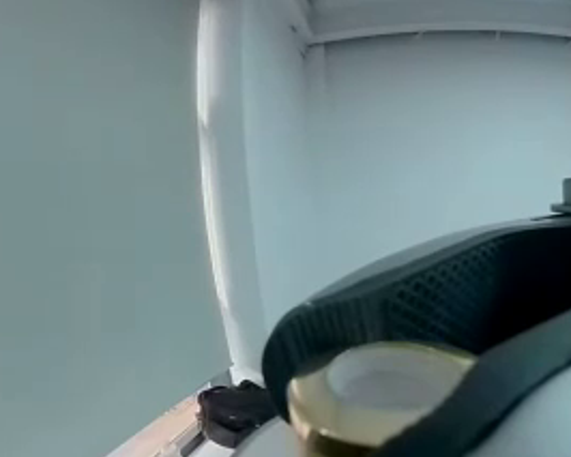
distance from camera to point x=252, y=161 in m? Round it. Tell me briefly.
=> Somewhere near 1.6 m.
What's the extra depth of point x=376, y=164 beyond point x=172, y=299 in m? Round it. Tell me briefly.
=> Something like 1.1 m.
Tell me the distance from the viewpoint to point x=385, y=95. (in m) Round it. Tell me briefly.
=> Estimated at 2.3 m.
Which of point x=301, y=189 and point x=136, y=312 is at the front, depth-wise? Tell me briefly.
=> Point x=136, y=312 is nearer.
